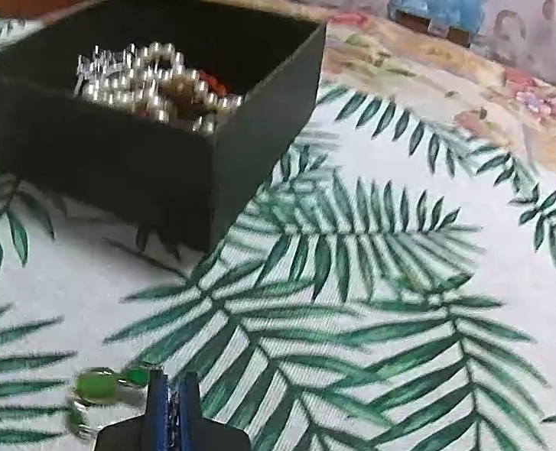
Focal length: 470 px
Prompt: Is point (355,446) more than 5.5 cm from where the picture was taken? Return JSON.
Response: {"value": true}

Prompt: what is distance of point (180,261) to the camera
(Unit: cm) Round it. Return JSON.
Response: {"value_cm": 18}

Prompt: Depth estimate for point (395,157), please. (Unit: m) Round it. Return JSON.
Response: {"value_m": 0.25}

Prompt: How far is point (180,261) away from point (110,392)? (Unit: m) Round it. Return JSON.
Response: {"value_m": 0.06}

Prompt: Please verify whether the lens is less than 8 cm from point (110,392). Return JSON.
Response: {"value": false}

